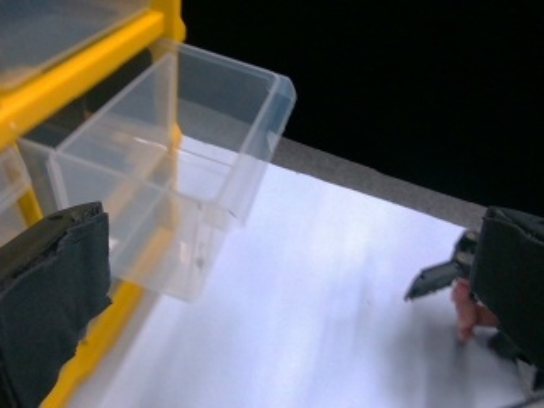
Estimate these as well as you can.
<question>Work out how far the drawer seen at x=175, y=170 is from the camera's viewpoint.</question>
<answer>10.8 inches</answer>
